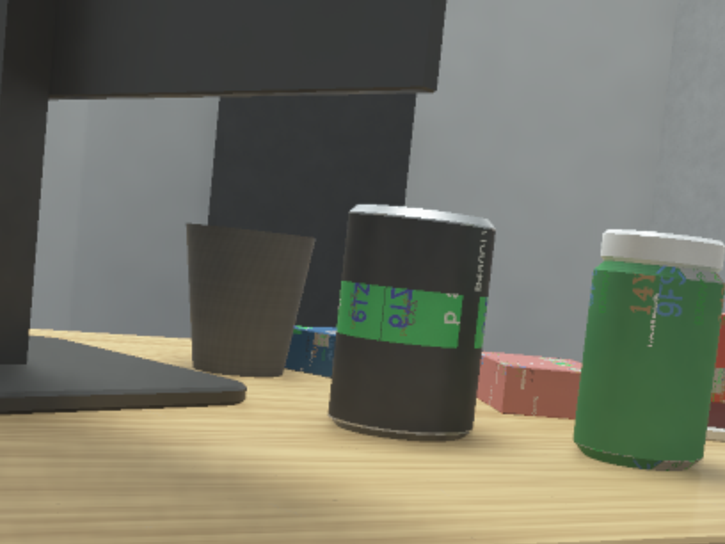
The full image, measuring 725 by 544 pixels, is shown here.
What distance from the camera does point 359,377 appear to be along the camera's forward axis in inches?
19.79

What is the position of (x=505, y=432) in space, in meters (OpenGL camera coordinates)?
(0.076, -0.086, -0.553)

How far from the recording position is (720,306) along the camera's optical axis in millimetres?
487

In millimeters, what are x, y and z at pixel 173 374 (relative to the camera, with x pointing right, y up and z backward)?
(-102, -56, -582)

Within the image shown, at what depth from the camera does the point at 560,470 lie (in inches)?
18.07

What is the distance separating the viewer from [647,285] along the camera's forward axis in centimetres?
47.6

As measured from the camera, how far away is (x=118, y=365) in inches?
23.50

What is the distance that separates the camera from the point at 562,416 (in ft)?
2.071

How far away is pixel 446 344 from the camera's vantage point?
49.8cm

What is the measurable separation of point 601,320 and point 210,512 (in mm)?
234

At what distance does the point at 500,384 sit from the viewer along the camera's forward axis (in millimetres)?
636

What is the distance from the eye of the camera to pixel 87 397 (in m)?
0.493

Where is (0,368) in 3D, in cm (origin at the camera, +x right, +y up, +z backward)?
(-17.7, -4.9, -53.7)
